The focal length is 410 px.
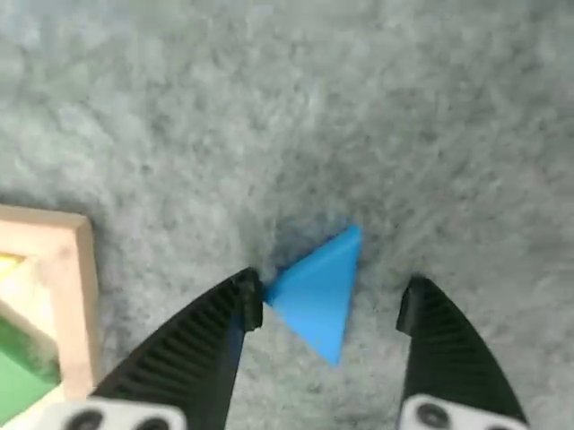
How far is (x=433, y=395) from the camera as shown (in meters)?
0.079

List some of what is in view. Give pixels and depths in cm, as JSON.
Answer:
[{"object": "small blue triangle", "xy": [316, 292], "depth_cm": 11.3}]

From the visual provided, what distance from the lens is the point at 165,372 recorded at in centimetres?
8.5

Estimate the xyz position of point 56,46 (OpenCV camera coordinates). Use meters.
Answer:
(-0.051, -0.037, 0.093)

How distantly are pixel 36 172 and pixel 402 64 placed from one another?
0.095 m

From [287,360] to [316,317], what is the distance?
2.5cm

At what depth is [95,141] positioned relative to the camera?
0.336ft

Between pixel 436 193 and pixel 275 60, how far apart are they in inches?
2.04

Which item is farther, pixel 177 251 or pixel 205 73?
pixel 177 251

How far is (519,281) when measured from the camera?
11.5 centimetres

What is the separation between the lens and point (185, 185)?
10.7 cm

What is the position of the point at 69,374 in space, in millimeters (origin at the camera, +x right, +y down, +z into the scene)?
(-67, 51, 128)

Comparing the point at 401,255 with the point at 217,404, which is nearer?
the point at 217,404

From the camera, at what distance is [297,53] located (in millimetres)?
91

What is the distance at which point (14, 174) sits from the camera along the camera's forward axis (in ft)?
0.353

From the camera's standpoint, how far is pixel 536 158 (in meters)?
0.099

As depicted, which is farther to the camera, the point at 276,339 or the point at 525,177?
the point at 276,339
